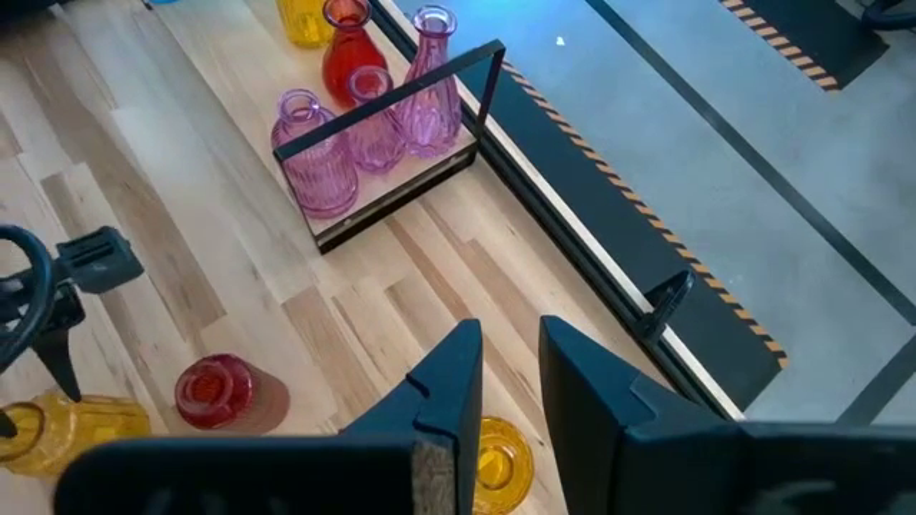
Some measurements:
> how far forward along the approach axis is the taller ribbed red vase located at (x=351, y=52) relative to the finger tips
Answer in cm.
Roughly 38.5 cm ahead of the tips.
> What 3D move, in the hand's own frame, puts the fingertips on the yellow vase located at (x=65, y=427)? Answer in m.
In the gripper frame, the offset from the fingertips to the yellow vase located at (x=65, y=427) is 0.284 m left, 0.161 m down and 0.155 m forward.
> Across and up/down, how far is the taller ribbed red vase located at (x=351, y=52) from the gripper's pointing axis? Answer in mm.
In the gripper's own frame, pointing the fingers straight at the taller ribbed red vase located at (x=351, y=52) calls for a shift of 123 mm left and 84 mm up.
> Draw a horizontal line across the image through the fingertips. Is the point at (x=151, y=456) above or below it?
In the image, the point at (x=151, y=456) is below the fingertips.
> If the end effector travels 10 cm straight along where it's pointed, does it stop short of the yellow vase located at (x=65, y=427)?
Yes
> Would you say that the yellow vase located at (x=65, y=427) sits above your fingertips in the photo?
No.
